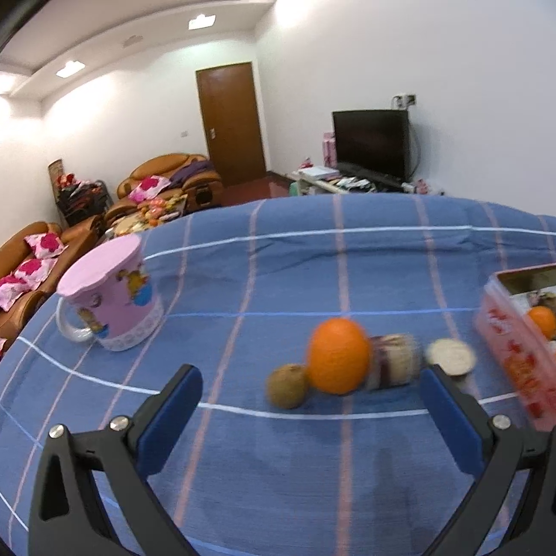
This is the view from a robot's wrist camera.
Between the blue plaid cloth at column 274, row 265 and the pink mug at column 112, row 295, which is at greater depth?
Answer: blue plaid cloth
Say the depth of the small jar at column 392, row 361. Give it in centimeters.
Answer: 14
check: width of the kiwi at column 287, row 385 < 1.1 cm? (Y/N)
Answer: N
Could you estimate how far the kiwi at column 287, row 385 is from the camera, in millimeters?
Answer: 145
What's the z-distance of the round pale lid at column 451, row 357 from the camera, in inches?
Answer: 6
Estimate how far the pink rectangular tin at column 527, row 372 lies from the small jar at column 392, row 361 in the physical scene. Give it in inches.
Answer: 4
